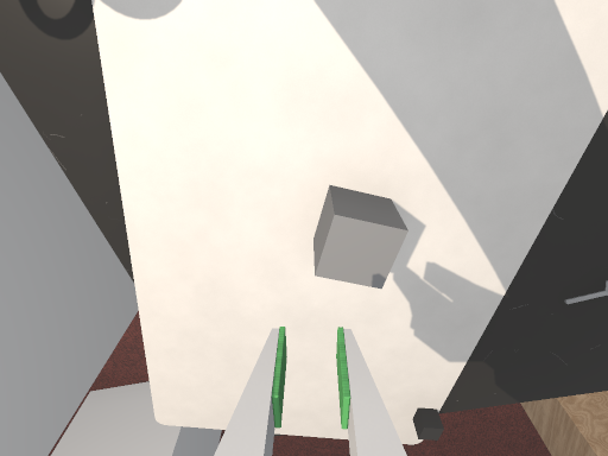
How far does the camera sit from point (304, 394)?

Approximately 38 cm.

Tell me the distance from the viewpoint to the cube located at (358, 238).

Approximately 22 cm.

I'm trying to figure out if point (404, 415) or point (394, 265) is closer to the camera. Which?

Point (394, 265).

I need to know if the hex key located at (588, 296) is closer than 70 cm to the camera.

Yes.

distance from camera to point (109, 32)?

Approximately 20 cm.

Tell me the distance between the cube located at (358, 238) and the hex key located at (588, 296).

Approximately 25 cm.

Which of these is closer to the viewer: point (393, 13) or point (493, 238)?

Point (393, 13).

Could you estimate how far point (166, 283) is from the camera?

Approximately 30 cm.

